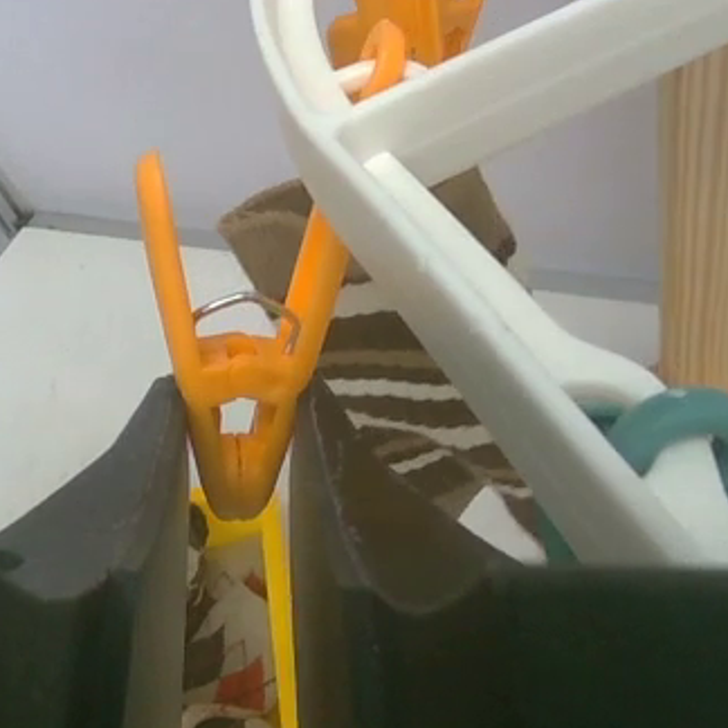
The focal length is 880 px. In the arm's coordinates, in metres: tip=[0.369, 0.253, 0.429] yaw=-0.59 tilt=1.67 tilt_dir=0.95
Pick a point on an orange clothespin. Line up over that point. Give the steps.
Orange clothespin: at (232, 367)
Spot straight below the gripper: (239, 404)
Error right in the image ≈ 0.004 m
Error up in the image ≈ -0.007 m (as if seen from straight overhead; perspective puts the point's pixel above the landing spot)
Image right, in the arm's axes = (cos(yaw), sin(yaw)) = (cos(-0.59), sin(-0.59)) = (0.831, -0.556)
Image up, in the arm's axes = (-sin(yaw), cos(yaw)) = (0.556, 0.831)
Move = error right × image right + error up × image up = 0.004 × (0.831, -0.556) + (-0.007) × (0.556, 0.831) = (-0.001, -0.008) m
Goal = tip + move = (0.369, 0.253) + (-0.001, -0.008) = (0.368, 0.245) m
Length of the move = √((-0.001)² + (-0.008)²) = 0.008 m
Lined up already (within 0.02 m)? 0.008 < 0.02, so yes
